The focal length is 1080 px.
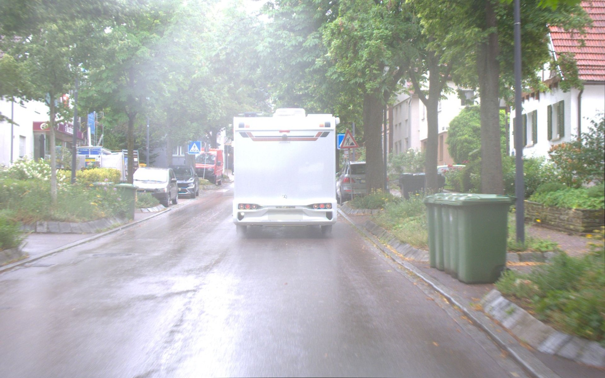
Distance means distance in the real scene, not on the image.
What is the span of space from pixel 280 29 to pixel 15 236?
16.4m

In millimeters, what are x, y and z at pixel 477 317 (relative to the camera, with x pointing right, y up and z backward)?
(1683, -1251, -10291)

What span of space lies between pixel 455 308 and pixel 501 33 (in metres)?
7.14

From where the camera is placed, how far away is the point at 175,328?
10.4 m

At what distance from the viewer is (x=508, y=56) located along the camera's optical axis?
1763 centimetres

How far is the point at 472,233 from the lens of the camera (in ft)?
42.7

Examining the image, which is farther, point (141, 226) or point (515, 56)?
point (141, 226)

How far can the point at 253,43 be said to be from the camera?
3422cm

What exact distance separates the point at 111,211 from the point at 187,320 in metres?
16.8

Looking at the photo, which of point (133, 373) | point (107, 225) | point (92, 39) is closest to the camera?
point (133, 373)

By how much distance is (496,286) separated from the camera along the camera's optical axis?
42.4 ft

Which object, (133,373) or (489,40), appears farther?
(489,40)

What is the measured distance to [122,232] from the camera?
2565 centimetres

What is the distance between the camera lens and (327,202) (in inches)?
899

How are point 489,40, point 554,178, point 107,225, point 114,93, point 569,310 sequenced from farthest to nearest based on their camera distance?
1. point 114,93
2. point 554,178
3. point 107,225
4. point 489,40
5. point 569,310

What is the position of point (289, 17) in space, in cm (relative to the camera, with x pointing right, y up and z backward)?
(-33, 516, -3335)

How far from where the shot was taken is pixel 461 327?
32.9 feet

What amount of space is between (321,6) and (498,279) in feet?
72.9

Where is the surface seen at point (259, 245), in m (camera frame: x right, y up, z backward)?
(-0.80, -1.17, -21.07)

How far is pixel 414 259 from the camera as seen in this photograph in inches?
682

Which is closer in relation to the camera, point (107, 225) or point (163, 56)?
point (107, 225)

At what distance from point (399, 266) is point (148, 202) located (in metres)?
21.5

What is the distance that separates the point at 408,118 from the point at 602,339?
6443cm
